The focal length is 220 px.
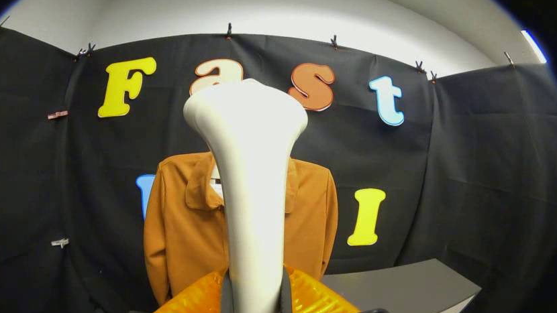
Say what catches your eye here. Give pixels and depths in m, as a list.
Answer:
- grey tabletop (407, 291): 0.430 m
- shirt (180, 225): 0.399 m
- steamer (254, 192): 0.113 m

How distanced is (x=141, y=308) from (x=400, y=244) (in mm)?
1447

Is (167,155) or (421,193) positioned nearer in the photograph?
(167,155)

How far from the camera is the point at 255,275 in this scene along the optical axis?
0.102 meters

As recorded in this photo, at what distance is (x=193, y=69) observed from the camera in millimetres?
816

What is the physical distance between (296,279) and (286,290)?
1.4cm

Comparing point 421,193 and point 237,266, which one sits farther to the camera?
point 421,193

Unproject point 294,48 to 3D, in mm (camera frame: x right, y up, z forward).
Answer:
(85, 566, 891)

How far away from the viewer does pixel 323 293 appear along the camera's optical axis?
0.092 metres

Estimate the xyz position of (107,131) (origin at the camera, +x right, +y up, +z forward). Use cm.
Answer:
(-71.8, 14.4, 72.5)

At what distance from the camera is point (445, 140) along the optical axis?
915 millimetres

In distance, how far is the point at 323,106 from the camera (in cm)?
89.1

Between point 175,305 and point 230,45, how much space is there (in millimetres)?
1029

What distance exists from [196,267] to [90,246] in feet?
2.573

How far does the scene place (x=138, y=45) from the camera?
2.527ft

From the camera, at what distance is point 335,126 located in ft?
2.965

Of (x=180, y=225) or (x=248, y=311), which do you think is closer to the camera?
(x=248, y=311)

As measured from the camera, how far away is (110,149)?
2.369 feet
